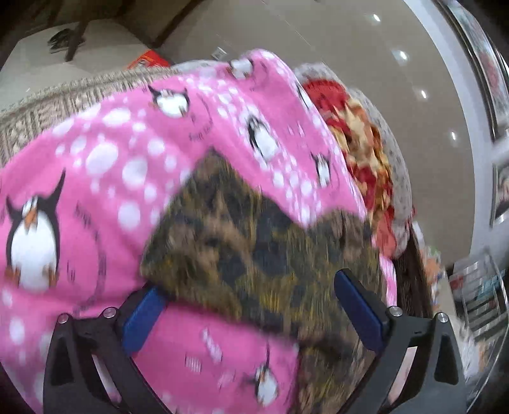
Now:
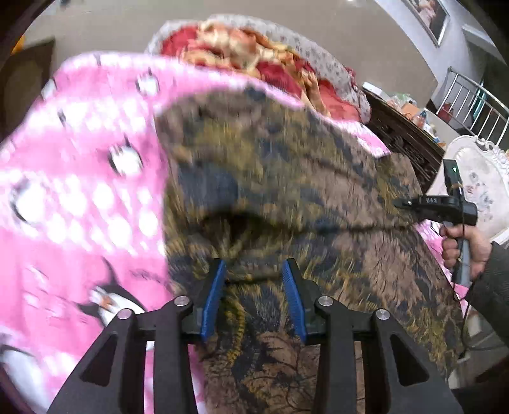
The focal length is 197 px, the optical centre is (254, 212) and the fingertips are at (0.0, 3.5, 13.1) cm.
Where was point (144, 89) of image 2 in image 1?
[321, 175]
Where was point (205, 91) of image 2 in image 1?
[349, 214]
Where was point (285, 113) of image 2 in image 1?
[370, 259]
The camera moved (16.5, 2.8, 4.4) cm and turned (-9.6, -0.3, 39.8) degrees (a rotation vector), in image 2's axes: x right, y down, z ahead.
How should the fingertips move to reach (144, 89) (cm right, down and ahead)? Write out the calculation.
In image 1: (321, 175)
Lens distortion: too large to triangulate
Estimated depth ≈ 19.2 cm
Right of the camera ≈ -14.5 cm
Down from the camera ≈ -16.4 cm
Offset = (right, down, depth) − fingertips = (-14.5, -16.4, 19.2) − (0.0, 3.5, 13.1) = (-14.5, -19.9, 6.1) cm
Would closing now pinch that exact spot? no
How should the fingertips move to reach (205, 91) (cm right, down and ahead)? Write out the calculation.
In image 1: (349, 214)
Lens distortion: too large to triangulate
Estimated depth ≈ 22.3 cm
Right of the camera ≈ -6.5 cm
Down from the camera ≈ -16.2 cm
Offset = (right, down, depth) − fingertips = (-6.5, -16.2, 22.3) − (0.0, 3.5, 13.1) = (-6.5, -19.7, 9.2) cm
Would closing now pinch that exact spot? no
